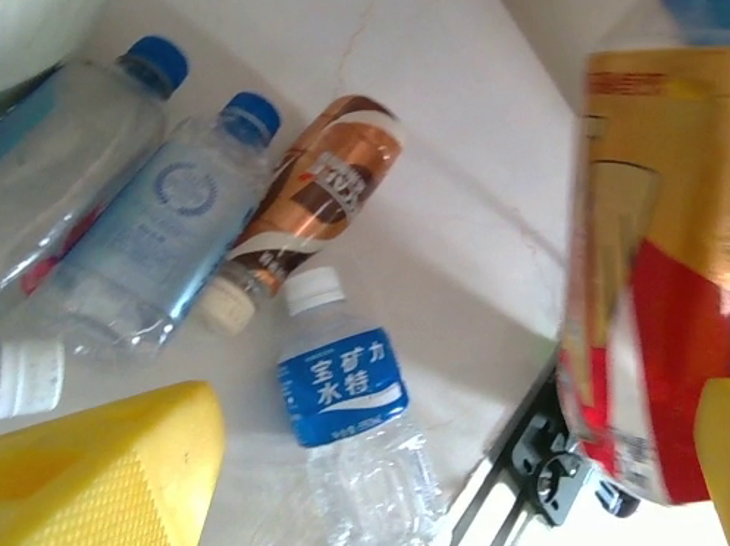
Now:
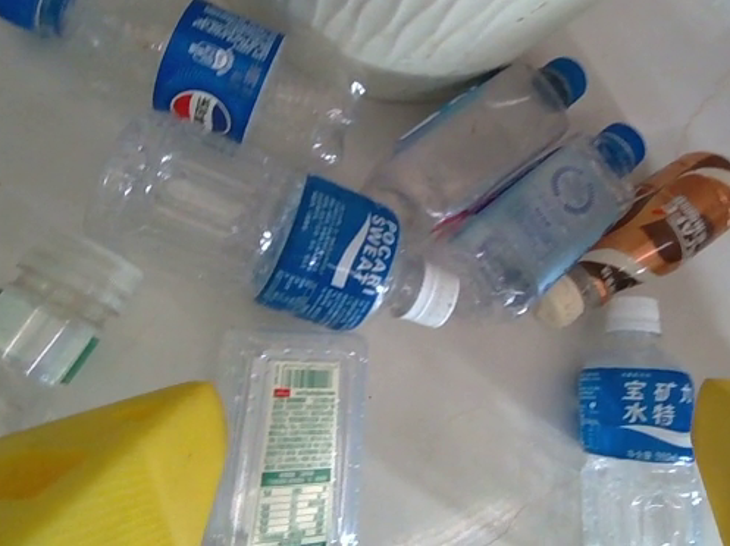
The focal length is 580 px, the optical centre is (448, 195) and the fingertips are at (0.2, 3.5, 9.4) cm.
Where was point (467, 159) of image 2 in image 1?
[25, 201]
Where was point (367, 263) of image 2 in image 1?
out of view
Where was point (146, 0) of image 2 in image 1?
out of view
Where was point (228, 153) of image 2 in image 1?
out of view
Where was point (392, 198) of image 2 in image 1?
out of view
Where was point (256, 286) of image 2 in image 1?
out of view
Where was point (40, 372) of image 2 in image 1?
out of view
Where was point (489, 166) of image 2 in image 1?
[64, 198]
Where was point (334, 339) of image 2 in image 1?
out of view
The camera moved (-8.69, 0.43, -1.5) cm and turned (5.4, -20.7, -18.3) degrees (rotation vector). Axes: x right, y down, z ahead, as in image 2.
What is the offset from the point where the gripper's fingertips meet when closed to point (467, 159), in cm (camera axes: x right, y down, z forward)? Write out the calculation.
In image 1: (25, 201)
Lens distortion: small
With the camera's turn undone = (25, 201) rotated by (-5.4, 20.7, 18.3) degrees = (294, 168)
Parallax in x = 294 - 467 = -173 px
Pixels from centre = 294 - 448 = -154 px
Depth = (focal length · move right - pixels from centre · move ahead) / parallax = (580 · (-8.69) - (-154) · (-1.5)) / (-173) = (-5040.2 - 231) / (-173) = -5271.2 / (-173) = 30.5 cm
Right of the camera = (x - centre x) · depth / focal length = (467 - 448) · 30.5 / 580 = 1.0 cm
Down from the camera = (y - centre y) · depth / focal length = (159 - 195) · 30.5 / 580 = -1.9 cm
From the fingertips = (right, down, depth) - fingertips = (1.0, -1.9, 30.5) - (0.2, 3.5, 9.4) = (0.8, -5.4, 21.1) cm
If I closed now, would that point be between the fingertips? no
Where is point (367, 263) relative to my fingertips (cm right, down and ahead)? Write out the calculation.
In image 1: out of view, so can't triangulate
Depth ≈ 24.7 cm
Right of the camera = (x - centre x) · depth / focal length = (367 - 448) · 24.7 / 580 = -3.4 cm
Down from the camera = (y - centre y) · depth / focal length = (263 - 195) · 24.7 / 580 = 2.9 cm
From the fingertips = (right, down, depth) - fingertips = (-3.4, 2.9, 24.7) - (0.2, 3.5, 9.4) = (-3.6, -0.6, 15.3) cm
If I closed now, would that point be between the fingertips? no
